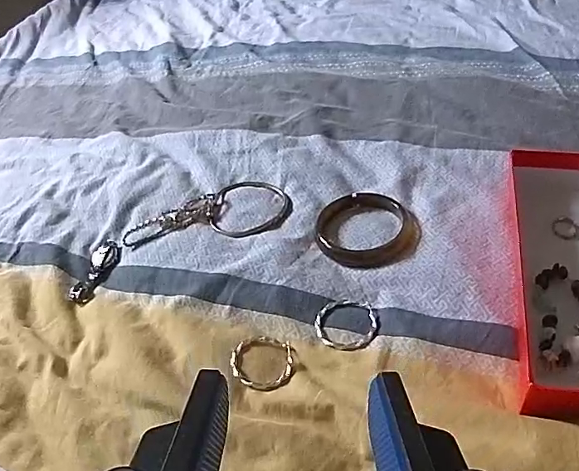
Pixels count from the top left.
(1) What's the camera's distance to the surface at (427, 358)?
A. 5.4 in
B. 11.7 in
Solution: B. 11.7 in
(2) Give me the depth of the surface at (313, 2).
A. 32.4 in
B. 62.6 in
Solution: A. 32.4 in
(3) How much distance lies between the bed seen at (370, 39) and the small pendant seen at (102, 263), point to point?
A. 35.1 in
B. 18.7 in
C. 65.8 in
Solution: B. 18.7 in
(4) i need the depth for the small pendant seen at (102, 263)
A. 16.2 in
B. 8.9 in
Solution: A. 16.2 in
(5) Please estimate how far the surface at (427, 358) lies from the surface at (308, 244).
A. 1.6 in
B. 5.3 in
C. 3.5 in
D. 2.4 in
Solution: B. 5.3 in
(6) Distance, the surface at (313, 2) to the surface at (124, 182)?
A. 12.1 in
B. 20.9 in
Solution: B. 20.9 in
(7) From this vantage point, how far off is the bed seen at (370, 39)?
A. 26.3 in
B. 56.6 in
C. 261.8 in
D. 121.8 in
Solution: A. 26.3 in
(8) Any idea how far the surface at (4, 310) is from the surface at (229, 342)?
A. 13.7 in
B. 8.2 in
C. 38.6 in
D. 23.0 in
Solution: B. 8.2 in
